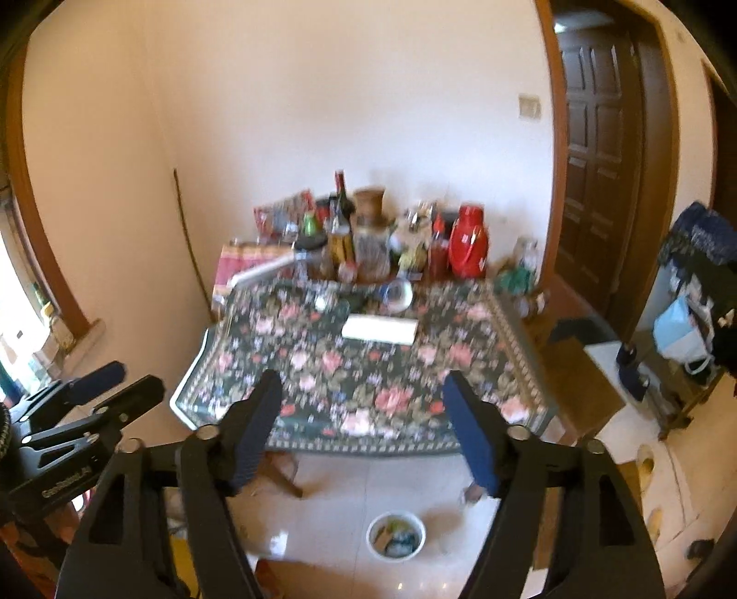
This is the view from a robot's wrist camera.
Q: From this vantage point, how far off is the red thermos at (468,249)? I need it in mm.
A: 668mm.
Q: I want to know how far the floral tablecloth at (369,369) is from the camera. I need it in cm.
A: 53.0cm.
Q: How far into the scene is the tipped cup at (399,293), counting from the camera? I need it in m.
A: 0.664m.
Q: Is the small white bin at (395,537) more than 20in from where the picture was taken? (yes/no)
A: Yes.
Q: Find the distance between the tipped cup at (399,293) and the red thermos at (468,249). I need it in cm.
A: 21.1cm.
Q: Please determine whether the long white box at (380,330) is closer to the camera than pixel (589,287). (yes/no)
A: Yes.
